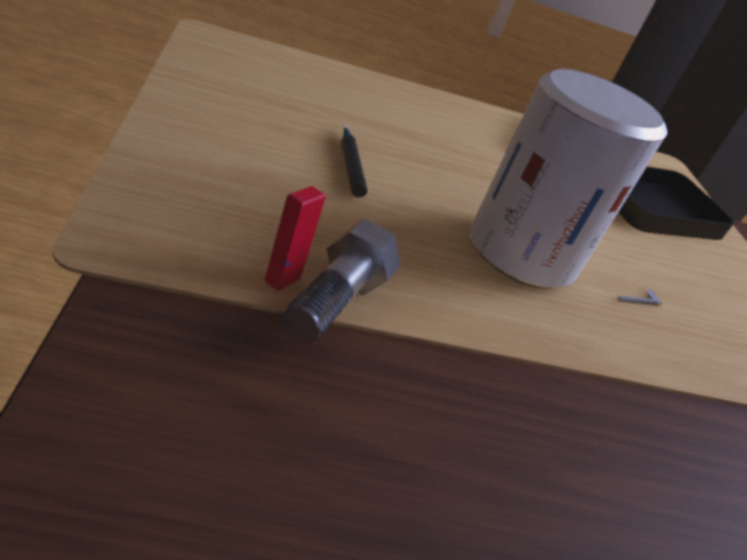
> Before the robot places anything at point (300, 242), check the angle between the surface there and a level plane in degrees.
90
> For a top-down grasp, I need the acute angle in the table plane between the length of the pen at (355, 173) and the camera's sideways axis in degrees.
82
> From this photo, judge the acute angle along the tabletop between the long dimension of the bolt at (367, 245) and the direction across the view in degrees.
65
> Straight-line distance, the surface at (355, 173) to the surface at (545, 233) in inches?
5.0
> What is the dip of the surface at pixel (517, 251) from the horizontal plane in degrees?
90
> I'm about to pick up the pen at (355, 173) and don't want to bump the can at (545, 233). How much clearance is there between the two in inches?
2.7
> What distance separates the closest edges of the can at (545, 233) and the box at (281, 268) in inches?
4.8
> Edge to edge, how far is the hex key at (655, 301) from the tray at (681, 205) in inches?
3.4
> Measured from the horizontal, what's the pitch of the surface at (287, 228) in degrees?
90
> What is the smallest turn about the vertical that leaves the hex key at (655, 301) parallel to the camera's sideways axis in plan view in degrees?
12
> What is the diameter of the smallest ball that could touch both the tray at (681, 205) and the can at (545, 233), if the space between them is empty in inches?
3.8
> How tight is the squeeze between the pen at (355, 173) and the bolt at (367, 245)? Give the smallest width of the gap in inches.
2.6
